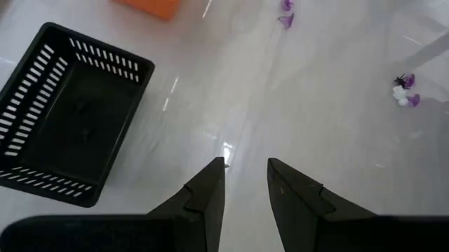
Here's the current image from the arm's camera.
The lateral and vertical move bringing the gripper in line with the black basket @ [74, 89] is 0.189 m to the left and 0.008 m up.
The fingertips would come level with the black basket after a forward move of 0.166 m.
